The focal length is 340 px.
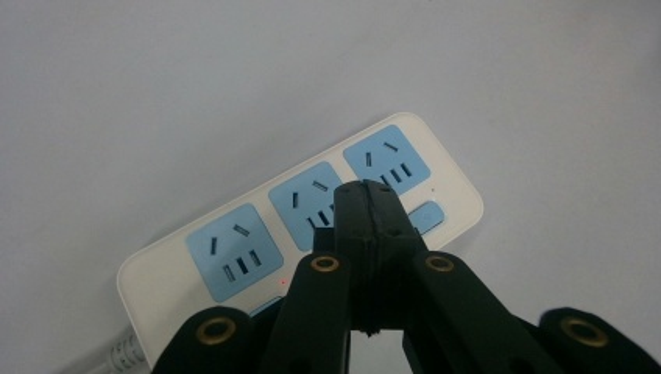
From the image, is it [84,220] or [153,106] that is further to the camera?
[153,106]

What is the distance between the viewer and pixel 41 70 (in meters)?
0.210

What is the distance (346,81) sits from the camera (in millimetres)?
221

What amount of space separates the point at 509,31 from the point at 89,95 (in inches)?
11.25

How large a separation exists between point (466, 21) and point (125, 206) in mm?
257

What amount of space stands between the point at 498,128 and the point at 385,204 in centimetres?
16.0

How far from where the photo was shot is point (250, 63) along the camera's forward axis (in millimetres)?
221

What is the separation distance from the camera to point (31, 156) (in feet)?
0.630

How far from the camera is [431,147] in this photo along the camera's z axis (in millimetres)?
176

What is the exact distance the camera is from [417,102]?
22.0 centimetres

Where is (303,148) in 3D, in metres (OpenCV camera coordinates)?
(-0.017, -0.023, 0.204)

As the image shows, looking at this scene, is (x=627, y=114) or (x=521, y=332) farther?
(x=627, y=114)

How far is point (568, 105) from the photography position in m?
0.227

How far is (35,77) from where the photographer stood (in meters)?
0.208

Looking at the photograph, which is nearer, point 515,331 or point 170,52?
point 515,331

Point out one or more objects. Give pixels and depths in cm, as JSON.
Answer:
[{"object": "power strip", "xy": [233, 251], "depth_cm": 15.1}]

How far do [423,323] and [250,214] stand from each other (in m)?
0.106

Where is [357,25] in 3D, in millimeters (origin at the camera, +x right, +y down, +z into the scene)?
(19, -113, 236)
